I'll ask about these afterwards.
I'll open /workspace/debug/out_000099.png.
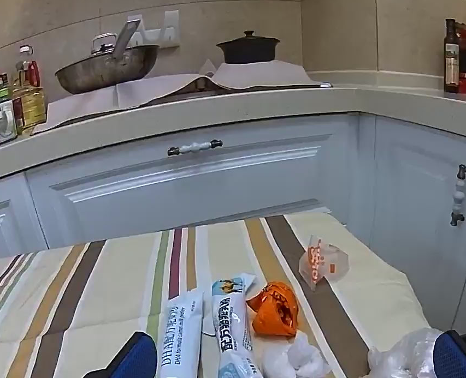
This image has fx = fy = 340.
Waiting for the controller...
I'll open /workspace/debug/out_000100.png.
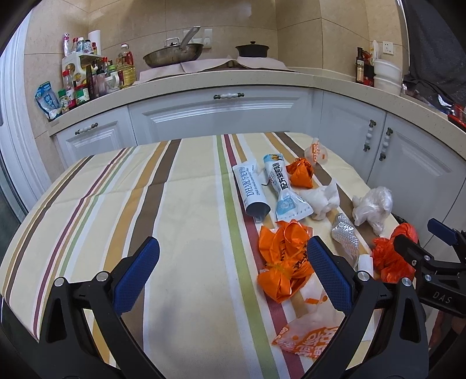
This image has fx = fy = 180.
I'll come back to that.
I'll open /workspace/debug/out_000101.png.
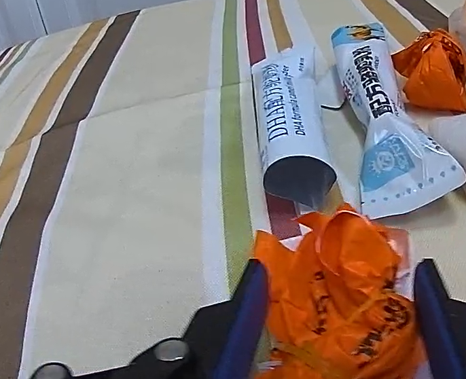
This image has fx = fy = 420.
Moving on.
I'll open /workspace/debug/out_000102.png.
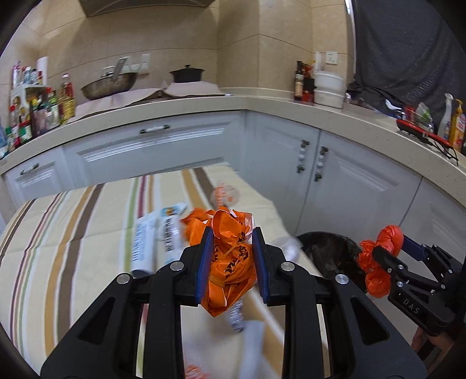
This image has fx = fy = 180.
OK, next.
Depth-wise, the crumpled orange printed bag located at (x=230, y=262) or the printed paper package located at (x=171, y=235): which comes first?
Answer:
The crumpled orange printed bag
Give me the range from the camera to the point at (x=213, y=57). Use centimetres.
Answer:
Approx. 105.1 cm
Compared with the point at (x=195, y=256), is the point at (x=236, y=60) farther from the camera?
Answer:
Yes
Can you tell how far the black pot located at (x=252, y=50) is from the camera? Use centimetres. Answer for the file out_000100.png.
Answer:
Approx. 74.2 cm
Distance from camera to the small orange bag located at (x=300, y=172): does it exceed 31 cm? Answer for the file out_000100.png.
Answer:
No
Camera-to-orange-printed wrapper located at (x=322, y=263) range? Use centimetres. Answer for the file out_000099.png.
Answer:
Approx. 32.8 cm
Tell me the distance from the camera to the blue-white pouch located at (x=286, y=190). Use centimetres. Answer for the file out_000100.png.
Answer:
Approx. 21.9 cm
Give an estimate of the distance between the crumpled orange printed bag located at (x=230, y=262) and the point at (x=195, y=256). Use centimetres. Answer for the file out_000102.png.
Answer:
Approx. 2.9 cm
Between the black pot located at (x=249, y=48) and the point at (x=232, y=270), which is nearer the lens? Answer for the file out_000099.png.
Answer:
The point at (x=232, y=270)
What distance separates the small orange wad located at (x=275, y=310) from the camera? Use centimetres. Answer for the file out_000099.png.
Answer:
Approx. 25.6 cm
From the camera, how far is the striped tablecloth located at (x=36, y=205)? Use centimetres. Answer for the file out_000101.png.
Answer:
Approx. 21.8 cm
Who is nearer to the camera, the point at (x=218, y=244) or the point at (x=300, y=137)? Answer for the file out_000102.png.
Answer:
The point at (x=218, y=244)
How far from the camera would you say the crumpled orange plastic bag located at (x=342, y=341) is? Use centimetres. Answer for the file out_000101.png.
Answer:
Approx. 10.2 cm
